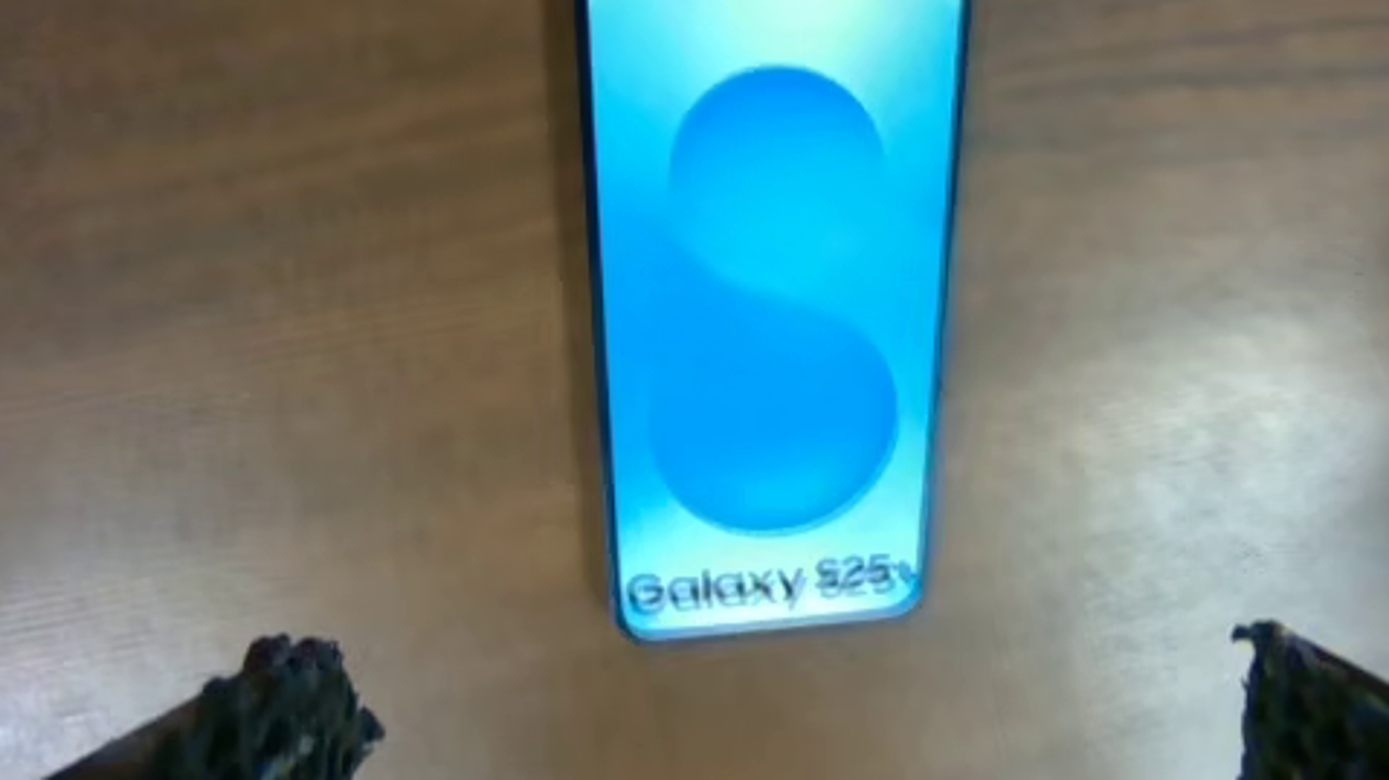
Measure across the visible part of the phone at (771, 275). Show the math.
Real size ~ 7.3 cm
Edges: (593, 275), (943, 275)
Size in the image = 943 - 593 = 350 px
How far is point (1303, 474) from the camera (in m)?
0.252
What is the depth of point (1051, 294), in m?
0.218
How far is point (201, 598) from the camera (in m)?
0.204
